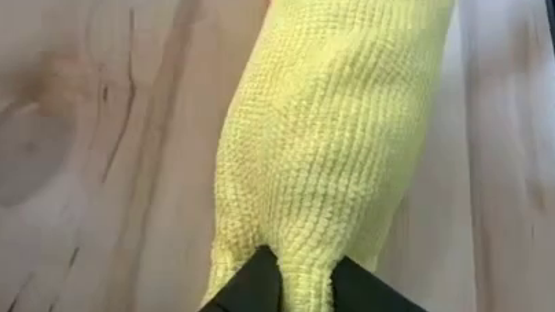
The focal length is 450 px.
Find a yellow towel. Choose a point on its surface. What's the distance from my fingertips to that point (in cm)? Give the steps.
Where the fingertips would meet: pixel (306, 269), depth ≈ 11.0 cm
Yellow towel: pixel (323, 132), depth ≈ 10.4 cm
Ahead = object depth − fingertip depth = 10.4 − 11.0 = -0.6 cm
Right of the fingertips ≈ 0.4 cm
Down from the fingertips ≈ -3.3 cm
Straight-line distance = √(ahead² + right² + down²) = √((-0.6)² + 0.4² + (-3.3)²) = 3.4 cm
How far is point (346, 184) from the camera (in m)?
0.102
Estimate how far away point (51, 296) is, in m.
0.083
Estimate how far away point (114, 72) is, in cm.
10.1
